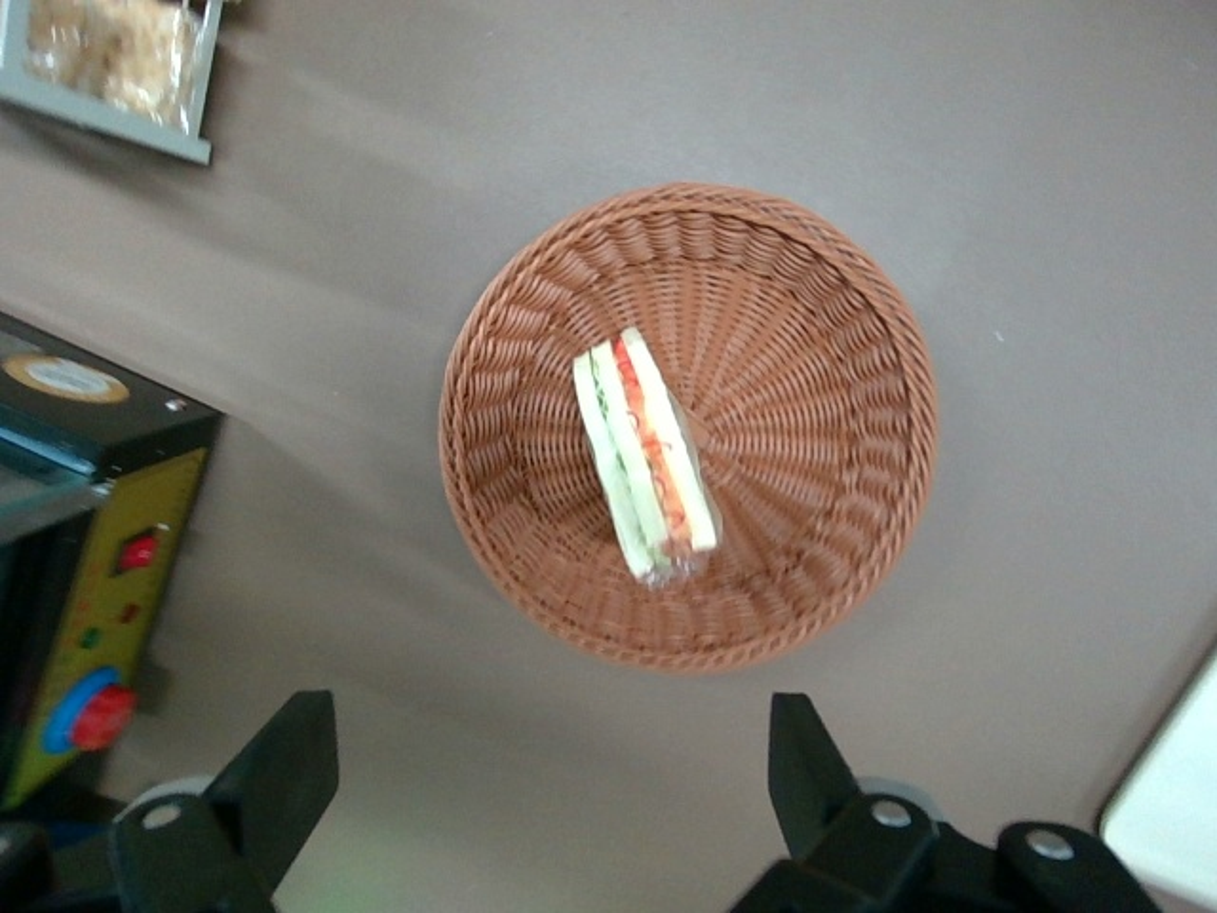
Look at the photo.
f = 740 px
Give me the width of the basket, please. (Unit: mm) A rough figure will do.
~291 mm
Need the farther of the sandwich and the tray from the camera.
The tray
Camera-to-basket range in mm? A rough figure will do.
~461 mm
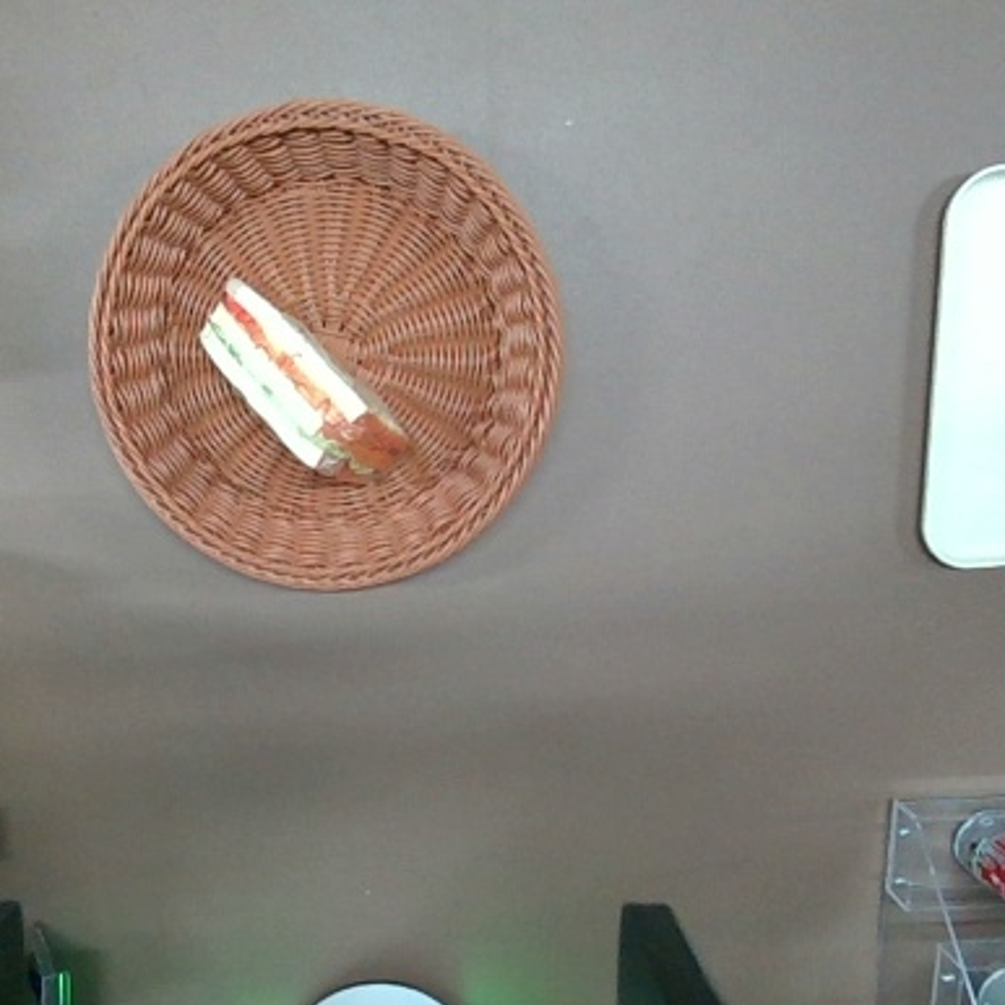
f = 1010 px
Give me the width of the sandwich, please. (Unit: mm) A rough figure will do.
~53 mm
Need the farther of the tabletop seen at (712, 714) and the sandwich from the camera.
The tabletop
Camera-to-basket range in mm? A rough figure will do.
~642 mm
